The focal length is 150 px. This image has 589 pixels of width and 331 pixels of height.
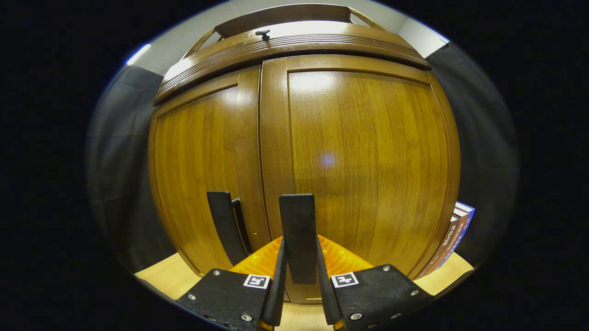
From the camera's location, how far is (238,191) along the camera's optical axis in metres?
0.18

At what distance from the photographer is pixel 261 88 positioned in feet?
0.52

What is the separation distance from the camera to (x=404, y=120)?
14.0 cm

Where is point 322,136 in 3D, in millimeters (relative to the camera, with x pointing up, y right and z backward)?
(40, 29, -155)

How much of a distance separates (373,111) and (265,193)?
6.70 inches

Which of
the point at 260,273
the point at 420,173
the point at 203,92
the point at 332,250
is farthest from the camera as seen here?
the point at 203,92

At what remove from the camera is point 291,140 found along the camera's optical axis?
0.16 meters

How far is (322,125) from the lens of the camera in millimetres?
154

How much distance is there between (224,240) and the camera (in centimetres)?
14.4

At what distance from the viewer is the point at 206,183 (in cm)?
19.1

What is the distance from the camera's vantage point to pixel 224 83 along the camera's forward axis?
17.0 centimetres

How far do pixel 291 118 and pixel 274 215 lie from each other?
133 mm

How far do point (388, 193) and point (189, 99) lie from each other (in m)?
0.35

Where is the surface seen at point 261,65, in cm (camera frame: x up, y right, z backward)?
(17.0, -5.0, -15.8)

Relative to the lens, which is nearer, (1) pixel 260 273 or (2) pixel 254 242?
(1) pixel 260 273

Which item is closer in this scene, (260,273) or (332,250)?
(260,273)

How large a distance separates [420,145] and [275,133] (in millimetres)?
186

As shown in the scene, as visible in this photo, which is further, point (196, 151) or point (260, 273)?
point (196, 151)

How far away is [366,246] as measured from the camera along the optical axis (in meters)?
0.16

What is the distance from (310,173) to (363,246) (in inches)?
5.45

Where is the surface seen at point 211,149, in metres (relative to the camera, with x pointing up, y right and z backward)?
(0.031, -0.121, -0.186)

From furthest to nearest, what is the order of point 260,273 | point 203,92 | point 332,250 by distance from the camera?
point 203,92
point 332,250
point 260,273

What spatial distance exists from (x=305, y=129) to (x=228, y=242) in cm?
17.7
